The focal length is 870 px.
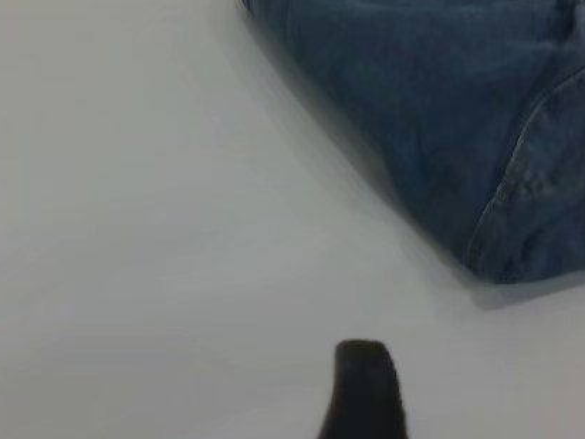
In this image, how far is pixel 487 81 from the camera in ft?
1.675

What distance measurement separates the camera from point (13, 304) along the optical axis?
0.442 metres

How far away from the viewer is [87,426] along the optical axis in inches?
16.31

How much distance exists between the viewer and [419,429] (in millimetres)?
447

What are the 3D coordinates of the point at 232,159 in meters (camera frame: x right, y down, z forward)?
(-0.036, -0.036, 0.522)

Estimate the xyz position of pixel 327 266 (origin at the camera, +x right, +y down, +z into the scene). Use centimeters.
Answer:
(2.0, 2.7, 49.2)

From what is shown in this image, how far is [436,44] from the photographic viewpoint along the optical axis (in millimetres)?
520

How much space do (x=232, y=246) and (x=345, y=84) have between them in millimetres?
120

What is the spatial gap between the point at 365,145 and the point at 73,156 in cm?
17.6

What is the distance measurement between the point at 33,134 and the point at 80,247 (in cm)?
8.3

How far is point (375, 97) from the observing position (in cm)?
51.4

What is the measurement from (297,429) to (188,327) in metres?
0.081

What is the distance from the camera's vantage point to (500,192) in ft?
1.613

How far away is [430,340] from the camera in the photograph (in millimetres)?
475

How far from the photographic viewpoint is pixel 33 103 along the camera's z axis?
518 millimetres

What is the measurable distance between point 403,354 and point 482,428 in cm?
5.3

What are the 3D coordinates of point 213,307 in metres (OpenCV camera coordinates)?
(-0.043, 0.048, 0.470)

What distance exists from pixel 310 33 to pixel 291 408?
0.232m
